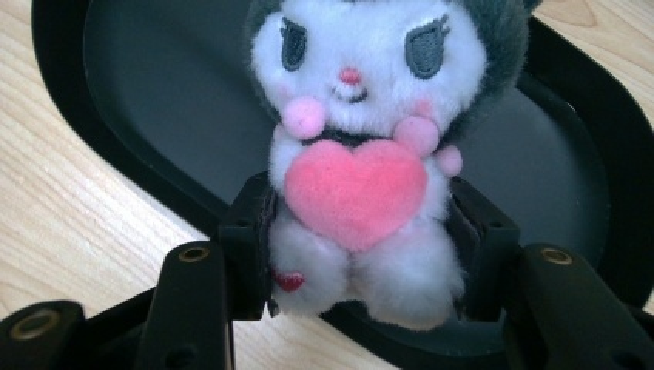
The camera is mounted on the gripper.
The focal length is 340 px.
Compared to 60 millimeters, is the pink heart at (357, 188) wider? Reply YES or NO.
NO
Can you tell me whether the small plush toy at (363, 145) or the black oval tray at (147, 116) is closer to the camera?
small plush toy
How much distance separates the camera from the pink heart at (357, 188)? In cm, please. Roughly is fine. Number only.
6
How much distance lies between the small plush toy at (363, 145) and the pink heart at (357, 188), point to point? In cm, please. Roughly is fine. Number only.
1
